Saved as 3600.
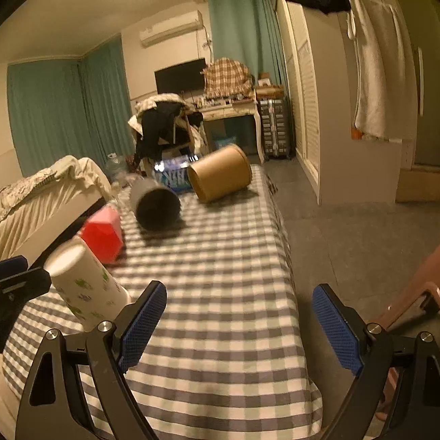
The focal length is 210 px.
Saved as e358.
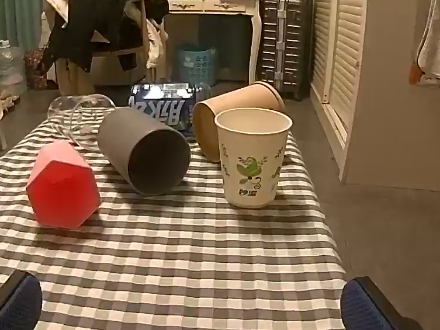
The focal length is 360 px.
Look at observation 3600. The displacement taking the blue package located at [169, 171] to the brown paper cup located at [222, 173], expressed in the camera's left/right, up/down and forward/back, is 11.2 cm right, 2.4 cm down and 6.2 cm back.
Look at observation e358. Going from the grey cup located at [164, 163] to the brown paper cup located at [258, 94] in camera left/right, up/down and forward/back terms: 10.7 cm right, 8.2 cm up and 3.9 cm forward.
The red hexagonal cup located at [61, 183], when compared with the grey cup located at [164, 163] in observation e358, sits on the left.
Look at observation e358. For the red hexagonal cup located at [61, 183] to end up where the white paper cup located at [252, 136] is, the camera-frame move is 16.1 cm right, 4.0 cm up and 0.5 cm forward.
